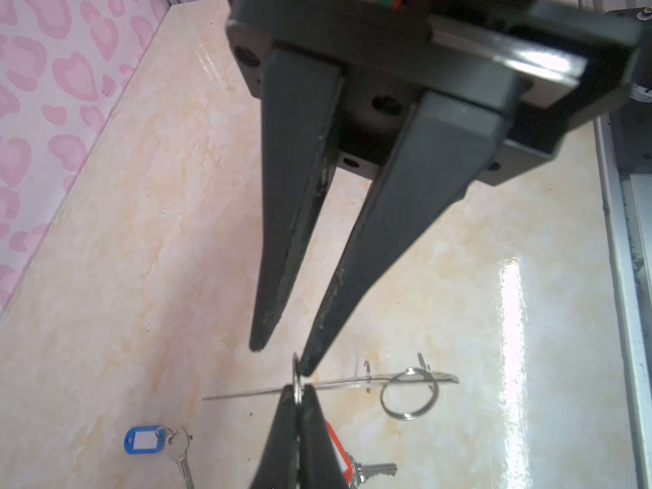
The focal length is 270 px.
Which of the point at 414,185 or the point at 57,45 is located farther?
the point at 57,45

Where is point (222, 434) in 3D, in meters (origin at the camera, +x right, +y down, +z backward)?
(-0.102, 0.173, -0.258)

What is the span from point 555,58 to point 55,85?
2.115ft

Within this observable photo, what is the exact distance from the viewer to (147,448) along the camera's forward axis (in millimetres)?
259

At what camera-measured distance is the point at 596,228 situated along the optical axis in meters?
0.28

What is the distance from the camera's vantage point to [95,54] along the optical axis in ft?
1.52

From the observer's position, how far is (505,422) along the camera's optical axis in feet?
0.77

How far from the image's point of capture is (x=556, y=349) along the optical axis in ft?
0.82

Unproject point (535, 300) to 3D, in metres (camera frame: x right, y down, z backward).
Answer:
(0.182, 0.046, -0.264)

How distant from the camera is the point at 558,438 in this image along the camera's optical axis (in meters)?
0.23

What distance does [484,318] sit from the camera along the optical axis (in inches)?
10.39

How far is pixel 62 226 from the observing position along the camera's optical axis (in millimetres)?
392

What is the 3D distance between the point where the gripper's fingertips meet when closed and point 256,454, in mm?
210

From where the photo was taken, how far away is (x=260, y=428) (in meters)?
0.26

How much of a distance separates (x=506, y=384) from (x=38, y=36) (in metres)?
0.74

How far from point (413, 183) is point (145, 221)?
411 mm

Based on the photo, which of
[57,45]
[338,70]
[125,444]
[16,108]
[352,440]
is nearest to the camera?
[338,70]

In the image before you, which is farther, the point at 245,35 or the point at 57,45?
the point at 57,45

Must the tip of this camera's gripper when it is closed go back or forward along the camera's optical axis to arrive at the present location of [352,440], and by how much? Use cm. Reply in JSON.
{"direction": "forward", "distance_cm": 15.0}

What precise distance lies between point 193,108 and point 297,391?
1.580 ft

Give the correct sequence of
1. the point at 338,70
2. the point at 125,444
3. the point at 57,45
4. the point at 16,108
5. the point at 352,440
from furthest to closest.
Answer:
the point at 57,45, the point at 16,108, the point at 125,444, the point at 352,440, the point at 338,70

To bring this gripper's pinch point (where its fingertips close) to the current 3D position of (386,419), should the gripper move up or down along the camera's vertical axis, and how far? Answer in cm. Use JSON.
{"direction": "down", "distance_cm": 9.2}

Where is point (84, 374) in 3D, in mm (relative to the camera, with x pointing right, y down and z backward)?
(-291, 147, -300)

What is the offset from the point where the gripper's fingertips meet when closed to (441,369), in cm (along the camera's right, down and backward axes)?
(11.1, 5.2, -16.1)

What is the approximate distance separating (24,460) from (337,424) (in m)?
0.36

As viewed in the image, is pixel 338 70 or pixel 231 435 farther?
pixel 231 435

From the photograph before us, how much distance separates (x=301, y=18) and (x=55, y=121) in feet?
1.94
